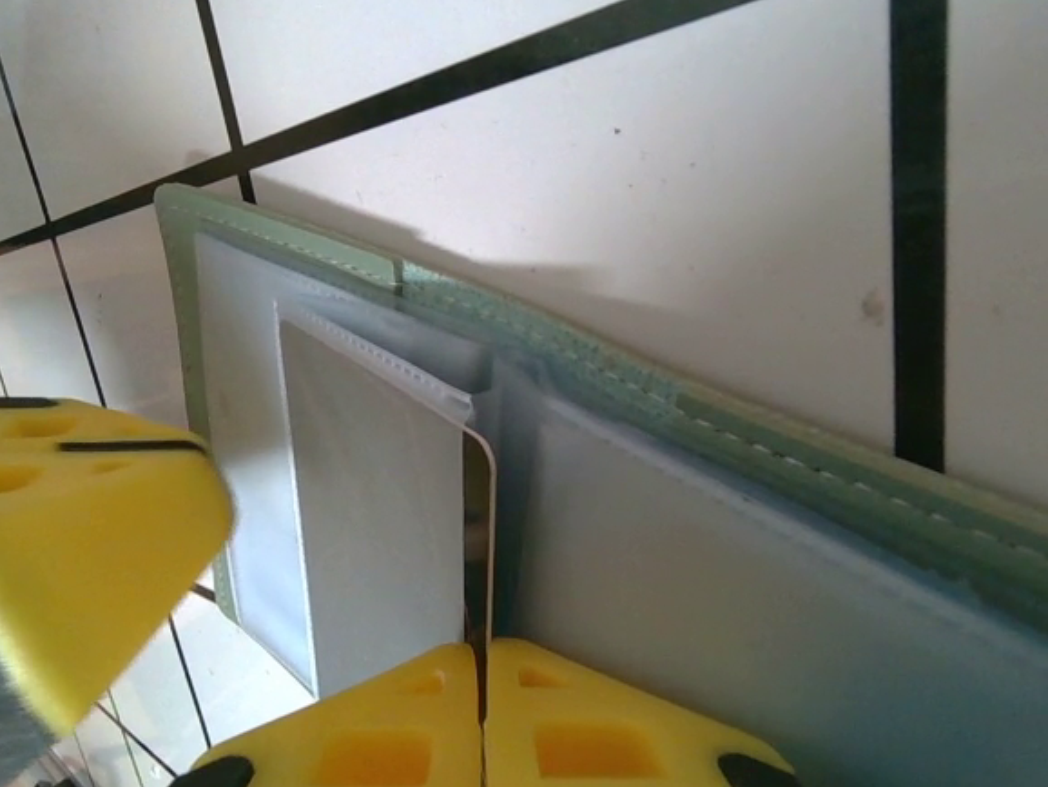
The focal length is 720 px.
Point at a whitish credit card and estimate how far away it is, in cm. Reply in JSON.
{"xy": [483, 519], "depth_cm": 8.7}
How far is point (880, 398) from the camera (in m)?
0.065
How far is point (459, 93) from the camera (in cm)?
8.6
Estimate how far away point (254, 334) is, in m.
0.122
